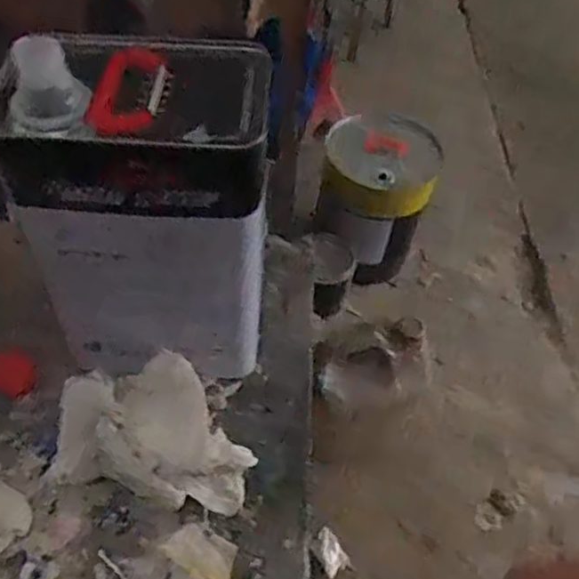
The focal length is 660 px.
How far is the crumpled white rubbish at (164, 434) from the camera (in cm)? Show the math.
Opposite edges: (59, 415), (258, 460)
Physical span ≈ 15.9 cm
Span in the image = sqrt((258 - 59)^2 + (460 - 415)^2) = 204 px
Distance from the camera = focal length * physical span / span in the image = 660 * 15.9 / 204 = 51.4 cm
